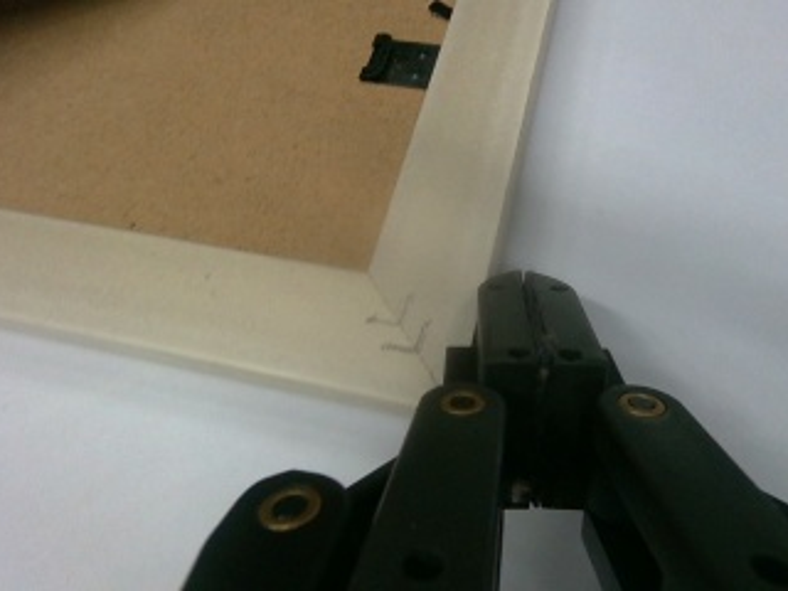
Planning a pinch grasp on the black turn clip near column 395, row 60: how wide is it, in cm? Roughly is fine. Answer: 2 centimeters
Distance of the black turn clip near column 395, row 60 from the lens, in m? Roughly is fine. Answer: 0.17 meters
